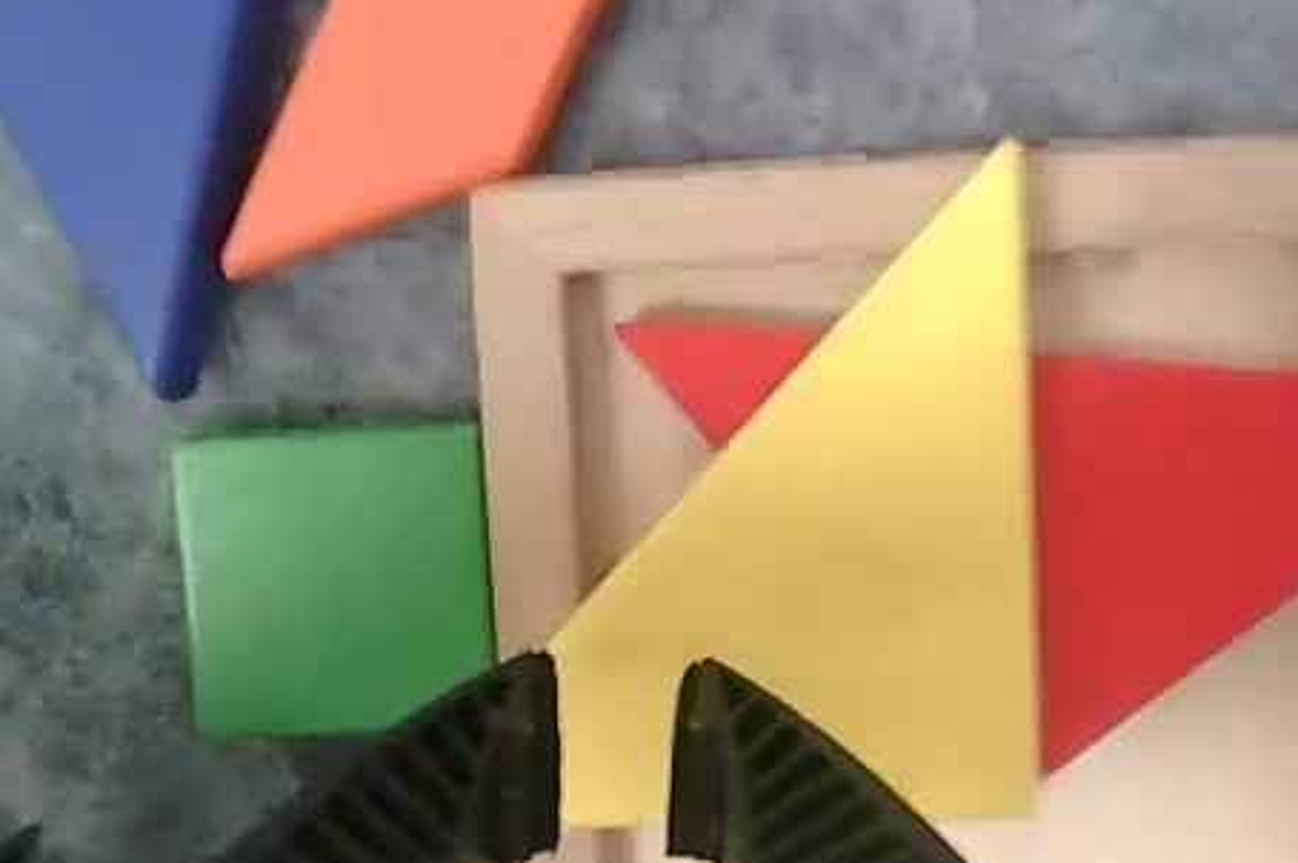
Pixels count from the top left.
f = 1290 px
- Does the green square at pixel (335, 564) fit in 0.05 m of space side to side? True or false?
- True.
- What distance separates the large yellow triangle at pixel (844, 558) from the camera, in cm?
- 13.3 cm.
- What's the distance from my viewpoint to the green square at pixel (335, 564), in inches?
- 5.7 in.
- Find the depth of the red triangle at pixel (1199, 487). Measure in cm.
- 13.5 cm.
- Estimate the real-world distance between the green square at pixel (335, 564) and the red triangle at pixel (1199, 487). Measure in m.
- 0.094 m.
